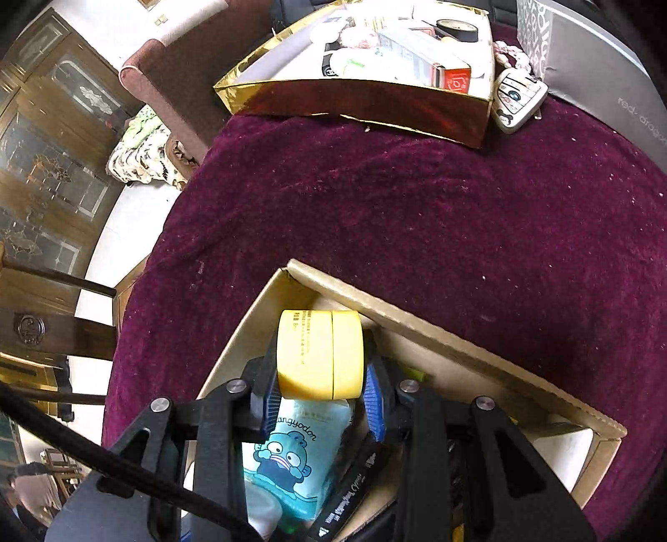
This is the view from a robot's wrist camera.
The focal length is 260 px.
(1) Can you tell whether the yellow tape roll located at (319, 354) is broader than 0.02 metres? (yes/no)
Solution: Yes.
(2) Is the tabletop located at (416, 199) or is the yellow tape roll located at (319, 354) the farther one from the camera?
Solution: The tabletop.
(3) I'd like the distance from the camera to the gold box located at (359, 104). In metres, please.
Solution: 0.151 metres.
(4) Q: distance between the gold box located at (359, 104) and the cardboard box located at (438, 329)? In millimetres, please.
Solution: 155 millimetres.
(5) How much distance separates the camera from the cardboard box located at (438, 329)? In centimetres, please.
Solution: 8.4 centimetres.
